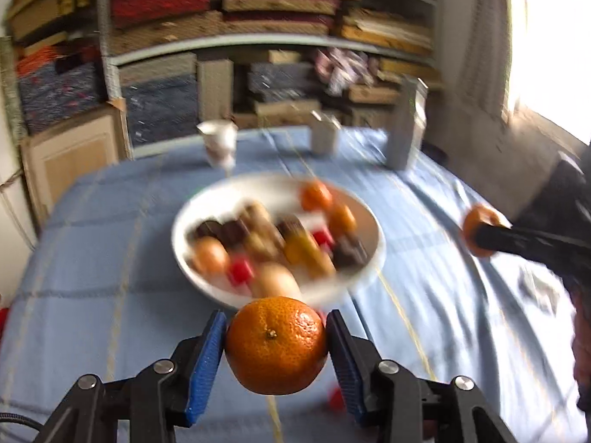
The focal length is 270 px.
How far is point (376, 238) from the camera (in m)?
0.300
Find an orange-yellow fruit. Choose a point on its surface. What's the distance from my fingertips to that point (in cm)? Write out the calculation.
Where the fingertips would meet: at (274, 320), depth ≈ 13.1 cm
Orange-yellow fruit: at (275, 345), depth ≈ 9.7 cm
Forward = object depth - fingertip depth = 9.7 - 13.1 = -3.4 cm
Right of the fingertips ≈ 0.0 cm
Down from the fingertips ≈ 0.1 cm
Total distance = √(forward² + right² + down²) = √((-3.4)² + 0.0² + 0.1²) = 3.4 cm
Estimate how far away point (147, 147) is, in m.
1.208
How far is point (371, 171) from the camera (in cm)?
51.2
